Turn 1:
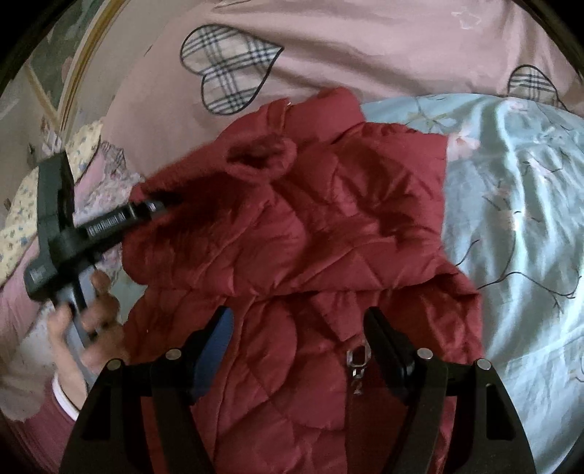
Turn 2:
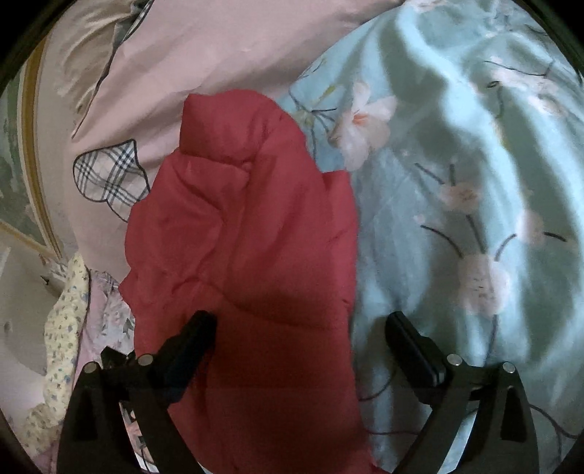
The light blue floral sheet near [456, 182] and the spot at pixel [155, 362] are sixteen centimetres apart.
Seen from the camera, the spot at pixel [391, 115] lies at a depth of thirteen centimetres.
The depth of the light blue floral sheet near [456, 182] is nine centimetres.
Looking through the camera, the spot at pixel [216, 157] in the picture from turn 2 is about fourteen centimetres away.
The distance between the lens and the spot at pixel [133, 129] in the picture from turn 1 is forty-four centimetres.
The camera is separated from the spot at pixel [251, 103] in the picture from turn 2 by thirteen centimetres.
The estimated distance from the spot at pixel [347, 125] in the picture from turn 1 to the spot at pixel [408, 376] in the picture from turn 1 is thirty-one centimetres.
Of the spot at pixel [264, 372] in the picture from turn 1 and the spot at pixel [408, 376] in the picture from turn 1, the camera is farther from the spot at pixel [264, 372] in the picture from turn 1.
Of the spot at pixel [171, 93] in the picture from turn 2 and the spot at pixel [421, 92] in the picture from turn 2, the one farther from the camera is the spot at pixel [171, 93] in the picture from turn 2.
